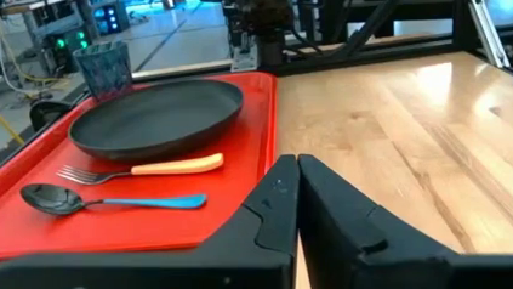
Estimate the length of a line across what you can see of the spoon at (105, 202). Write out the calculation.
Actual size ~ 18.0 cm
Opposite edges: (21, 197), (188, 208)
Apparent size = sqrt((188 - 21)**2 + (208 - 197)**2) = 167 px
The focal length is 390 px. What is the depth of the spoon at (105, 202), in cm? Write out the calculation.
Depth = focal length * actual size / apparent size = 390 * 18.0 / 167 = 42.0 cm
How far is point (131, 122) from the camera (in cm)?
61.0
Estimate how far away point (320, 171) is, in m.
0.094
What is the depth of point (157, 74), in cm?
83.6
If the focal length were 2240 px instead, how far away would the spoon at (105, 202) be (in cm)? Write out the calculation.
Depth = focal length * actual size / apparent size = 2240 * 18.0 / 167 = 241.4 cm
